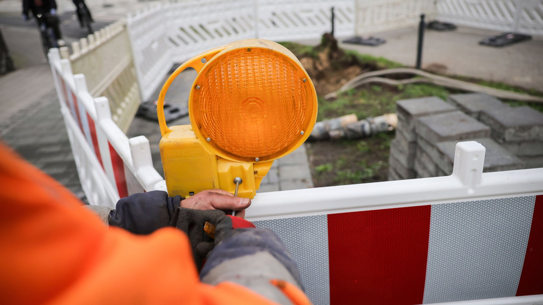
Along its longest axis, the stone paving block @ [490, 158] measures 0.32 m.
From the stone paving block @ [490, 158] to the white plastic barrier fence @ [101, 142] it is 1.40 m.
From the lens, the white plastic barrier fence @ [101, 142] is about 1.91 m away.
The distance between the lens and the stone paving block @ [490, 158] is 1.91 m.
